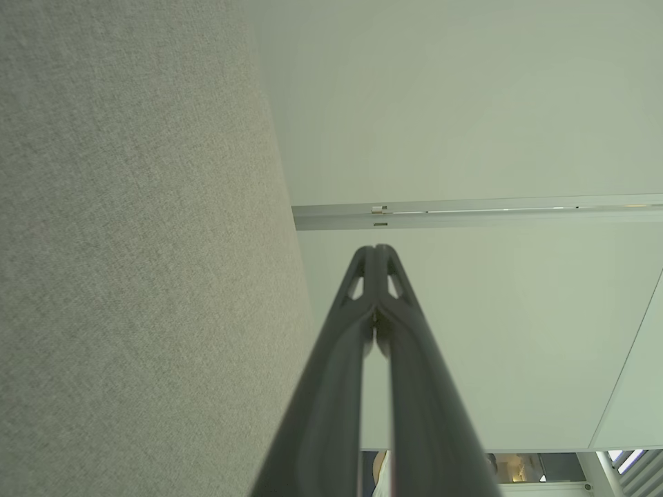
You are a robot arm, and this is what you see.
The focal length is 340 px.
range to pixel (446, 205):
77.6 cm
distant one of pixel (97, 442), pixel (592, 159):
pixel (592, 159)
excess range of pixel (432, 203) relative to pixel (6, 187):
63.9 cm
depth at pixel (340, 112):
69.9 cm
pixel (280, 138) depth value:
74.6 cm
